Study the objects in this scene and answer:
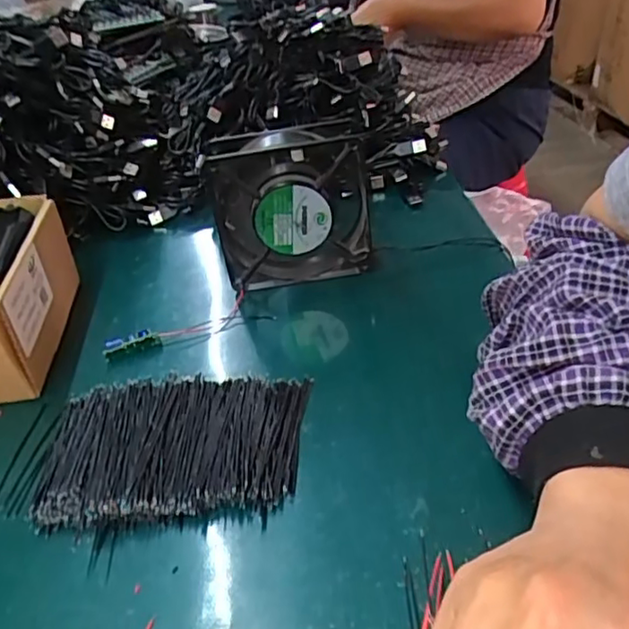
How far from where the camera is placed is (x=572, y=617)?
18.0 centimetres

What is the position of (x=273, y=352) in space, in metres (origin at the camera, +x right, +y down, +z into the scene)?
(-0.033, 0.030, 0.488)

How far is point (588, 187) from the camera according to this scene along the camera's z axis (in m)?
2.077

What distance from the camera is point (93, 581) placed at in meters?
0.319

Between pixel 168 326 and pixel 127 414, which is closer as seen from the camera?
pixel 127 414

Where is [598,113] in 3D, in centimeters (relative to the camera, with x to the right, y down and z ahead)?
(103.6, -73.3, 222.3)

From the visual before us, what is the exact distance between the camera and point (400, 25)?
108.1 centimetres

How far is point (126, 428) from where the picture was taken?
0.376 meters

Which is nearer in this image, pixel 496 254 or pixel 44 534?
pixel 44 534

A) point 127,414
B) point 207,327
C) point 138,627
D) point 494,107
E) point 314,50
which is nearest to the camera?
point 138,627

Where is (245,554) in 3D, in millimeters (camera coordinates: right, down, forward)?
(-36, 125, 319)

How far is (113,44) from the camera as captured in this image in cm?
109.0

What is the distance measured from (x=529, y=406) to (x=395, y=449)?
3.62 inches

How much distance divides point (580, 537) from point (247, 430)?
0.671 ft

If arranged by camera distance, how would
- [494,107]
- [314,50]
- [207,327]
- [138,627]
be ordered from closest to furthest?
[138,627], [207,327], [314,50], [494,107]

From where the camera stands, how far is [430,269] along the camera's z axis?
51.7 centimetres

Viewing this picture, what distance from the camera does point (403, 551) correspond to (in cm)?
30.8

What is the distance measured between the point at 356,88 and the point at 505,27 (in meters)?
0.544

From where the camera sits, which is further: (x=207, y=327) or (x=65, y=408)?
(x=207, y=327)

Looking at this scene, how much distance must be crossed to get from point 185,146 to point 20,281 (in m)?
0.294

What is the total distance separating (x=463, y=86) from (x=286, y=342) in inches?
30.11

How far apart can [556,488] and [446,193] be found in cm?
43.5

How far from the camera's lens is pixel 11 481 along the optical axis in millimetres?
381
